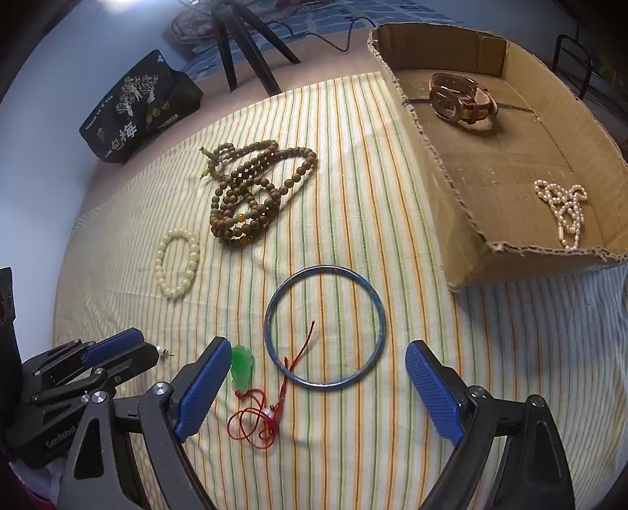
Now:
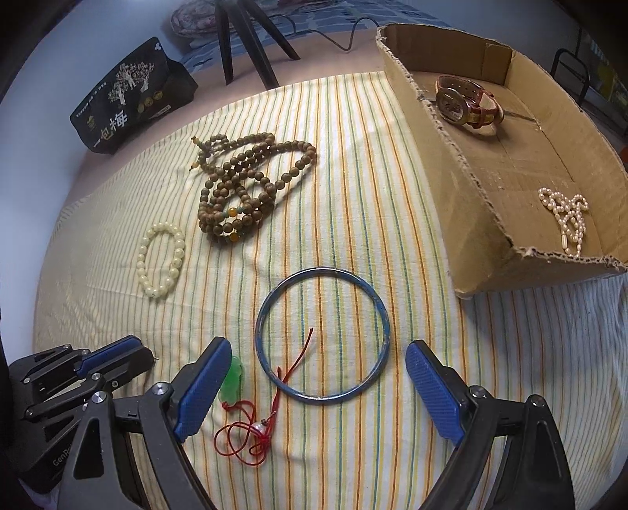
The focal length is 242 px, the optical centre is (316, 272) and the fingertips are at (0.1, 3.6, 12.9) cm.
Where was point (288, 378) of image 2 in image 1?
[294, 367]
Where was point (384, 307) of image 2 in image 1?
[380, 301]
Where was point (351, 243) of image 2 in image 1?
[349, 242]
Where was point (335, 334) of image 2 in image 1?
[335, 326]
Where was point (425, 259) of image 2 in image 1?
[419, 254]
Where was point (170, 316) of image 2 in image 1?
[187, 314]
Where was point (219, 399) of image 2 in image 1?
[233, 387]
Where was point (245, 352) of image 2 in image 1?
[256, 344]
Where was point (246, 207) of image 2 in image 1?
[253, 213]
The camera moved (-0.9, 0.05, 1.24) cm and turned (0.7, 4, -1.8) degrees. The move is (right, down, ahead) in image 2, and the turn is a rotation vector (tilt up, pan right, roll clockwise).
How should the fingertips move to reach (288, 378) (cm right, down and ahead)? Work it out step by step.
Match in image 1: (294, 367)
Lens distortion: small
With the camera's turn undone = (294, 367) rotated by (-0.7, -4, 1.8) degrees = (274, 370)
Parallax in x = 274 - 288 = -14 px
Pixels from centre = 274 - 316 = -42 px
Depth = (focal length × move right - pixels from centre × move ahead) / parallax = (242 × (-0.9) - (-42) × 1.24) / (-14) = (-217.8 - (-52.08)) / (-14) = -165.72 / (-14) = 11.8 cm
Right of the camera ≈ -1.5 cm
Down from the camera ≈ 5.7 cm
From the fingertips = (right, down, depth) - fingertips = (-1.5, 5.7, 11.8) - (0.1, 3.6, 12.9) = (-1.6, 2.1, -1.1) cm
Would closing now pinch that exact spot? maybe
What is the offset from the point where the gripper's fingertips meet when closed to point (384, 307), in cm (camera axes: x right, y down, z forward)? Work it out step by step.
Match in image 1: (380, 301)
Lens distortion: small
With the camera's turn undone = (380, 301) rotated by (-0.7, -4, 1.8) degrees = (361, 305)
Parallax in x = 361 - 384 = -23 px
Pixels from centre = 361 - 316 = 45 px
Depth = (focal length × move right - pixels from centre × move ahead) / parallax = (242 × (-0.9) - 45 × 1.24) / (-23) = (-217.8 - 55.8) / (-23) = -273.6 / (-23) = 11.9 cm
Right of the camera ≈ 3.5 cm
Down from the camera ≈ 1.8 cm
From the fingertips = (right, down, depth) - fingertips = (3.5, 1.8, 11.9) - (0.1, 3.6, 12.9) = (3.4, -1.8, -1.0) cm
Would closing now pinch that exact spot? no
